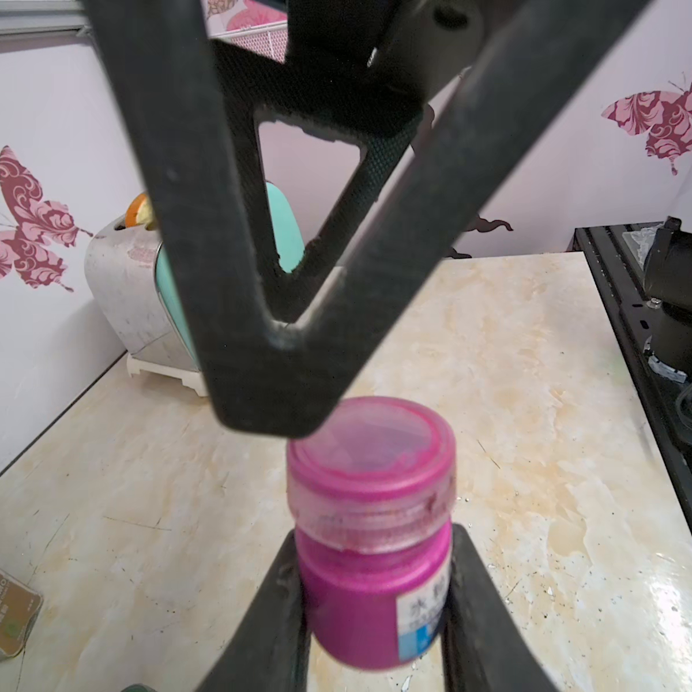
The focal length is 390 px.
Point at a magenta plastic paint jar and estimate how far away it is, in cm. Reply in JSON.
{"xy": [371, 472], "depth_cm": 6.9}
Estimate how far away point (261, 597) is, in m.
0.068
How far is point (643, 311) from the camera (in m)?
0.471
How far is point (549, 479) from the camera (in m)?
0.334
